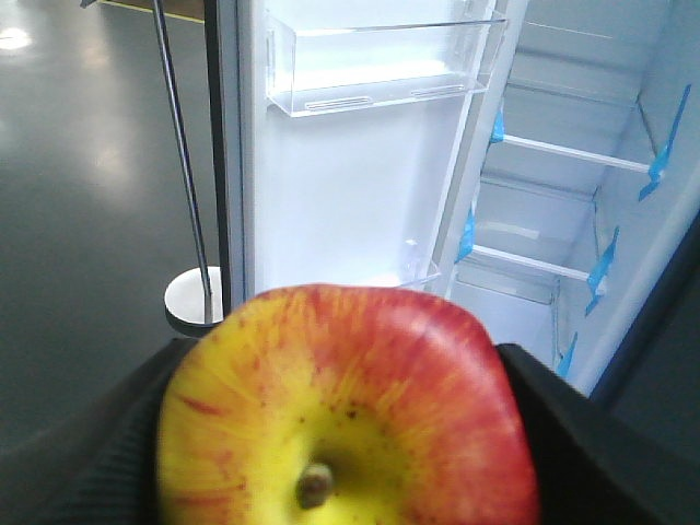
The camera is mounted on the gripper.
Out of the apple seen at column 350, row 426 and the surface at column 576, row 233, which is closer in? The apple seen at column 350, row 426.
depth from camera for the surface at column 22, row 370 157.7 centimeters.
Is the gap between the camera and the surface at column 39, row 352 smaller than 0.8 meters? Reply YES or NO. NO.
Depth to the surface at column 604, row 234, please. 116.5 centimeters.
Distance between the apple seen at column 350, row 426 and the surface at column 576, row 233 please 144.6 centimeters.
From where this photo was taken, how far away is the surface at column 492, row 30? 64.8 centimeters.
